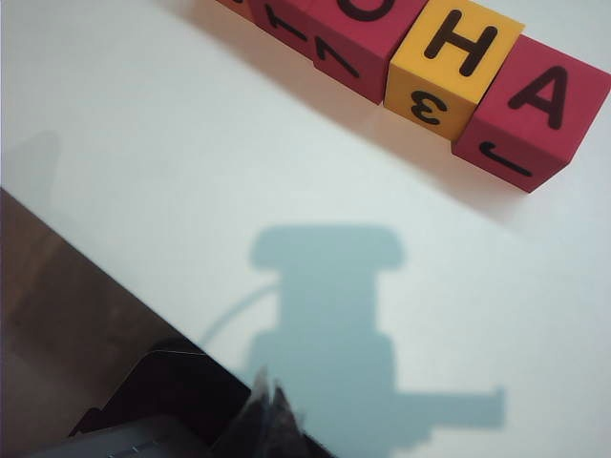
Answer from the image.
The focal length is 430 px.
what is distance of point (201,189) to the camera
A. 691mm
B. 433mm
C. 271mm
C
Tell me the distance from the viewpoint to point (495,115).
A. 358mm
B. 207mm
B
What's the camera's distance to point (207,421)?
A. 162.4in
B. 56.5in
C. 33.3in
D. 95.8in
C
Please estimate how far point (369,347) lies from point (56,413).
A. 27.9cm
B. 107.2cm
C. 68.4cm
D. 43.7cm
B
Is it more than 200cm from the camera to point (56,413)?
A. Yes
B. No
B
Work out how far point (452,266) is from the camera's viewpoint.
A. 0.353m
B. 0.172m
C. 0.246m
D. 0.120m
C
